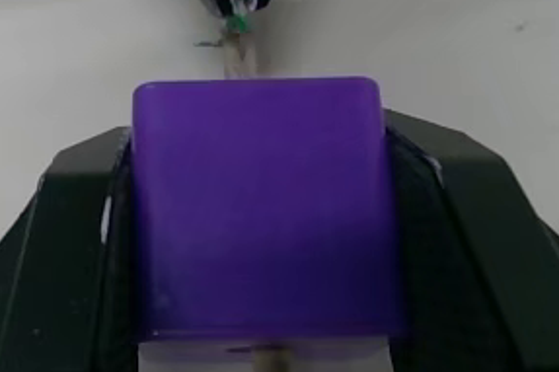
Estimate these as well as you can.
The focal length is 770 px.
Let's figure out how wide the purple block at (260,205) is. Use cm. roughly 2.7 cm
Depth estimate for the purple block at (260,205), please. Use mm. Depth: 79 mm.
